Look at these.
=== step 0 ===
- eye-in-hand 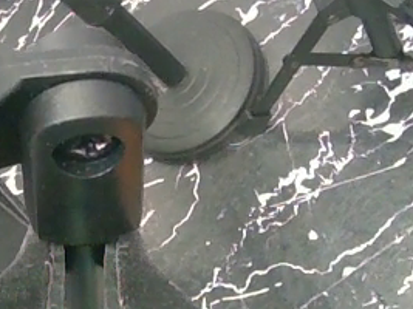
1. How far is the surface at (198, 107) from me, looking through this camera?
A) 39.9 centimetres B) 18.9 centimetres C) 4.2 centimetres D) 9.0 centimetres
A) 39.9 centimetres
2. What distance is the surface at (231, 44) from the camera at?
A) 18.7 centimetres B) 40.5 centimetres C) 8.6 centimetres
B) 40.5 centimetres
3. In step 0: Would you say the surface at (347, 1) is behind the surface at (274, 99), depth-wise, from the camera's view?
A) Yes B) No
B) No
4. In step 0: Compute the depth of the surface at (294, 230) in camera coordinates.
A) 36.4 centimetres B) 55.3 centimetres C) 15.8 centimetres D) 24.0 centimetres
A) 36.4 centimetres
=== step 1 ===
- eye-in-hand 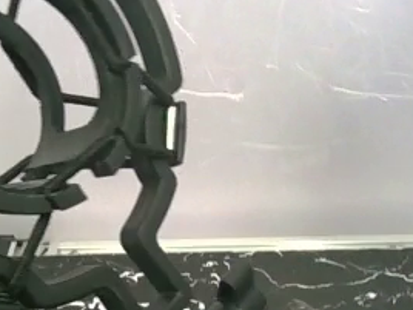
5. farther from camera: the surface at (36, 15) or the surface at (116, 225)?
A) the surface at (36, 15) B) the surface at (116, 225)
B) the surface at (116, 225)
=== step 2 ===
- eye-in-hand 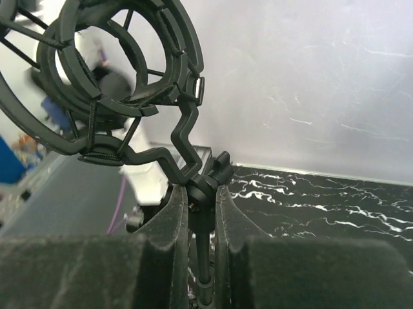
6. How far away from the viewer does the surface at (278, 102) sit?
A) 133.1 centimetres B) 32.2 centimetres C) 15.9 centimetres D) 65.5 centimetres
D) 65.5 centimetres
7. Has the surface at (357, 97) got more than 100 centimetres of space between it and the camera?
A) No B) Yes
A) No
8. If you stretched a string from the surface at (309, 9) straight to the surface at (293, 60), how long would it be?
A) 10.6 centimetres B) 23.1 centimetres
A) 10.6 centimetres
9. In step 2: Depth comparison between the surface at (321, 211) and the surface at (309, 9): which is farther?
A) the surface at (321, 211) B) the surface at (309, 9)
A) the surface at (321, 211)
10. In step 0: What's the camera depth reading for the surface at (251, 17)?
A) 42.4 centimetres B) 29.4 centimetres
A) 42.4 centimetres
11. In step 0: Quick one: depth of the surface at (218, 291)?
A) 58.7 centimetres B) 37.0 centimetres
B) 37.0 centimetres
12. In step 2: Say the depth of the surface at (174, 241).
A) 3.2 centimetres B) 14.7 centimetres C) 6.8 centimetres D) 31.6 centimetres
C) 6.8 centimetres
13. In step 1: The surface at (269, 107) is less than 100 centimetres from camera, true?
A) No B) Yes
B) Yes
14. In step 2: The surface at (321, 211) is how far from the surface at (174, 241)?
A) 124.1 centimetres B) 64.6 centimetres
B) 64.6 centimetres
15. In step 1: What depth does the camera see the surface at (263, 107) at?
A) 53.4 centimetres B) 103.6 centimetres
A) 53.4 centimetres
